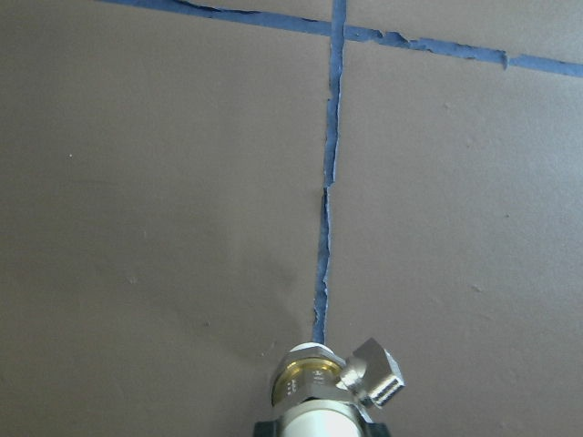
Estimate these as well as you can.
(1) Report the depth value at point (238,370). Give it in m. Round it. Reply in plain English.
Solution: In camera coordinates, point (238,370) has a depth of 0.26 m.
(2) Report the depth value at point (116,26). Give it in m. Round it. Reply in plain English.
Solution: In camera coordinates, point (116,26) has a depth of 0.26 m.
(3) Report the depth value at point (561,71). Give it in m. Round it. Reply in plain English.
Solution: In camera coordinates, point (561,71) has a depth of 0.31 m.
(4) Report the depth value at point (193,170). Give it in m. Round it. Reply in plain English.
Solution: In camera coordinates, point (193,170) has a depth of 0.26 m.
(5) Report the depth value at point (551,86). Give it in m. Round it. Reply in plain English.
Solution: In camera coordinates, point (551,86) has a depth of 0.31 m.
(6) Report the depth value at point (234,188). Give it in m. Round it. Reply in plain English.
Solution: In camera coordinates, point (234,188) has a depth of 0.26 m.
